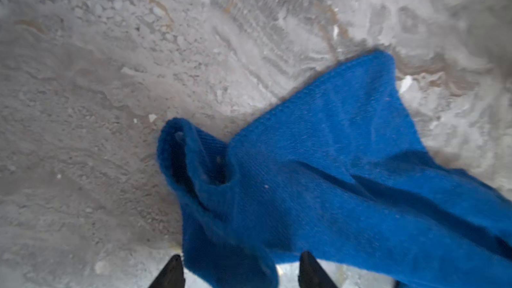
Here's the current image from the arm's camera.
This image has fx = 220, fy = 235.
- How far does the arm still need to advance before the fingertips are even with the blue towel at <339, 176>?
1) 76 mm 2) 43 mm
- 2
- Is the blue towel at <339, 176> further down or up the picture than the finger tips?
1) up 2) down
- 1
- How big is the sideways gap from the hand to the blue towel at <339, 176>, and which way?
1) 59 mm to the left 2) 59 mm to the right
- 2
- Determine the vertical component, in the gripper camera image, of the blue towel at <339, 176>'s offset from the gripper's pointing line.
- 13 mm up
